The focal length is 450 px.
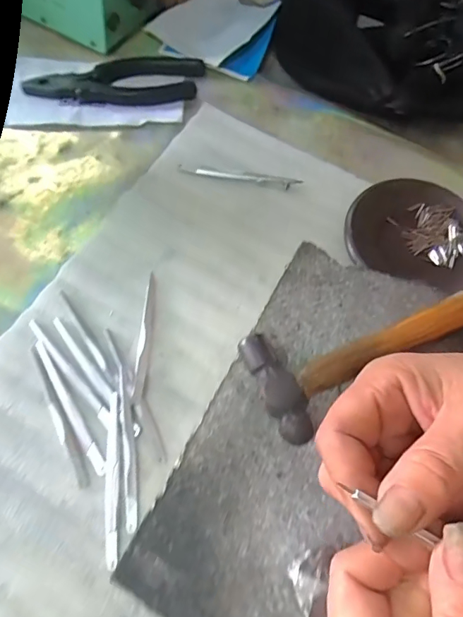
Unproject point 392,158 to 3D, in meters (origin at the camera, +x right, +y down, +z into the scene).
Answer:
(0.149, -0.139, 0.416)

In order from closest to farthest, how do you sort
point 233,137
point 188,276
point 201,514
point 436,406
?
1. point 436,406
2. point 201,514
3. point 188,276
4. point 233,137

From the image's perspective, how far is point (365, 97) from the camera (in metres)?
0.431

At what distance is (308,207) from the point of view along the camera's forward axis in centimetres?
38.2

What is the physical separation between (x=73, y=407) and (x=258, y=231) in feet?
0.644

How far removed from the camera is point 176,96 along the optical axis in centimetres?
43.1

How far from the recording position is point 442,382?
191 millimetres

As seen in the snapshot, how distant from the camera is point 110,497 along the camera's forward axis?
283mm

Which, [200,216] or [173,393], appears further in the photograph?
[200,216]

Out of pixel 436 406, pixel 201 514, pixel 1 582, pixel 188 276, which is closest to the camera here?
pixel 436 406

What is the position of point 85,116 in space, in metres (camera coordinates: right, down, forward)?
(-0.137, -0.181, 0.423)

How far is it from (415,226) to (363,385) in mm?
233

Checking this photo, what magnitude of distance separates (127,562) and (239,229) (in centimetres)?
24.8

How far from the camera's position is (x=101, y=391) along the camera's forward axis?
308 millimetres

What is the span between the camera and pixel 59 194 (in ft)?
1.268

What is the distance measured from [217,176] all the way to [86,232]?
12.2cm

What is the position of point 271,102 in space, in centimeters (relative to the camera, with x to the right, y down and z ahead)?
(3.9, -20.1, 43.7)

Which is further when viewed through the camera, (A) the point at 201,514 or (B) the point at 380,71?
(B) the point at 380,71

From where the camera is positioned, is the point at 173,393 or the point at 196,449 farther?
the point at 173,393

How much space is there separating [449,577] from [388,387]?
0.070 m

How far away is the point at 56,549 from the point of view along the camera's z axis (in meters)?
0.269

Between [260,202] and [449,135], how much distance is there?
0.221 meters

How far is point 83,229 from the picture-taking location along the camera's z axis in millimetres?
370
